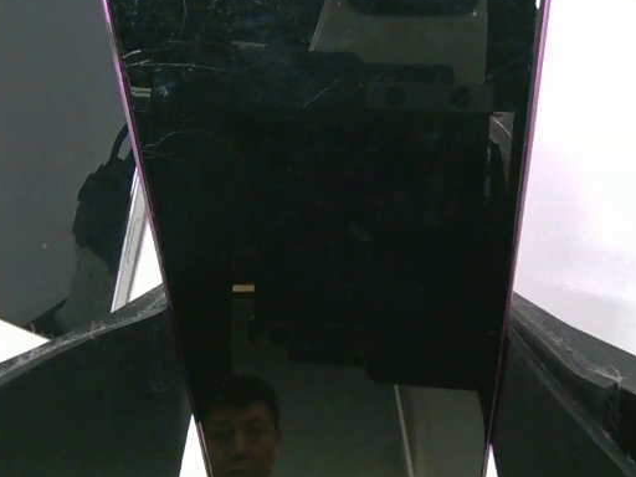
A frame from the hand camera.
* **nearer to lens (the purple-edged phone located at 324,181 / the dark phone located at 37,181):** purple-edged phone
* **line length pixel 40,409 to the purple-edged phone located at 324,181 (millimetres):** 53
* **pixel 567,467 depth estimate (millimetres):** 85
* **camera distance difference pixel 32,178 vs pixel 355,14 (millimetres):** 121
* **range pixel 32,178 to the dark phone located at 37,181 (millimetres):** 2
